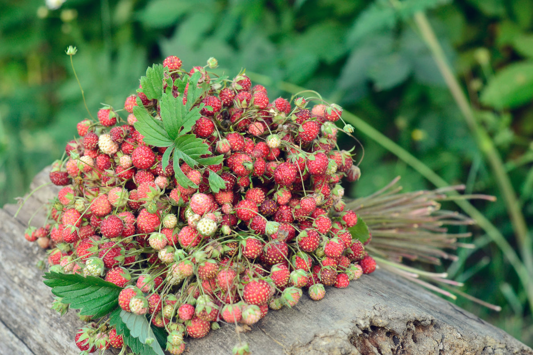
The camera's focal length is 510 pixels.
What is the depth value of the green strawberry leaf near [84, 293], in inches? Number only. 9.9
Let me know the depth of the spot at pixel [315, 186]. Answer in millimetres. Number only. 283
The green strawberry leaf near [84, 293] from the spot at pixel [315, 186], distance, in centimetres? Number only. 13.3
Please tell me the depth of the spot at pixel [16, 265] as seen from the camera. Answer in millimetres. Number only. 330
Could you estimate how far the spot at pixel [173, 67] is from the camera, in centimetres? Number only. 28.3
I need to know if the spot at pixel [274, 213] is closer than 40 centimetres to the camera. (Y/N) Y
